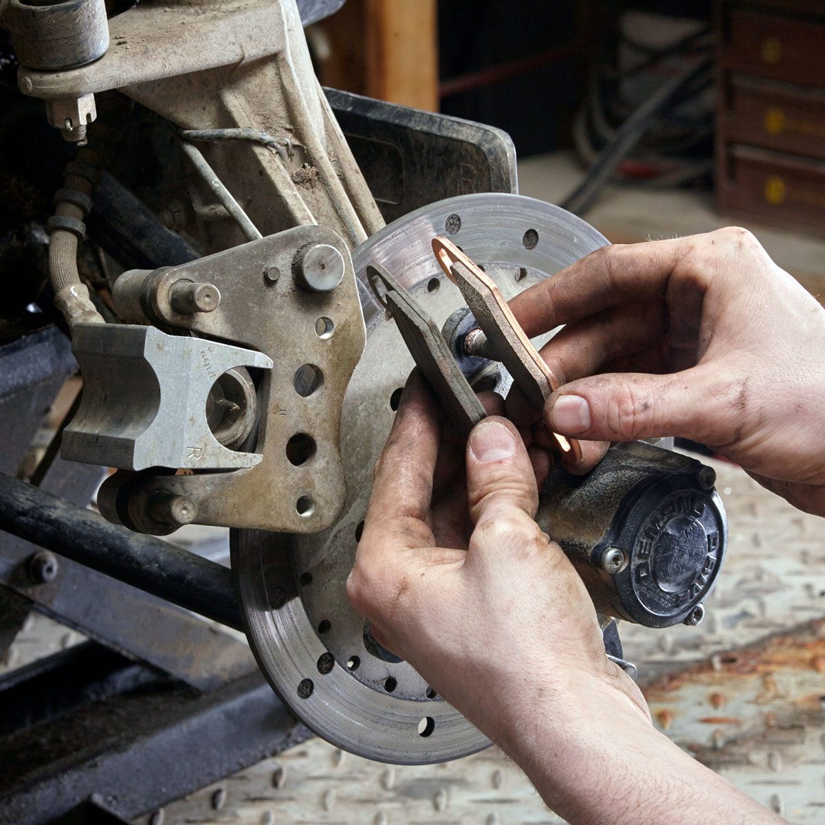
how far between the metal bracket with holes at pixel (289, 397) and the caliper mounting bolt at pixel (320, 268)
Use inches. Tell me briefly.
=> Straight line: 2.2 inches.
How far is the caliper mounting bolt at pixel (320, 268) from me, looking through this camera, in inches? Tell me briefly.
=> Close to 29.6 inches.
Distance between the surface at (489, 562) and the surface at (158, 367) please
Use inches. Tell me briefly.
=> Roughly 6.0 inches in a straight line.
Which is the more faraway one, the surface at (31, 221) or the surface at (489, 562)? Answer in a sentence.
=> The surface at (31, 221) is deeper.
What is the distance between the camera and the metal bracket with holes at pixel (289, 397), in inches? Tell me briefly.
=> Estimated at 29.8 inches.
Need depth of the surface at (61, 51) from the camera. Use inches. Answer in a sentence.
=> The surface at (61, 51) sits about 29.2 inches away.
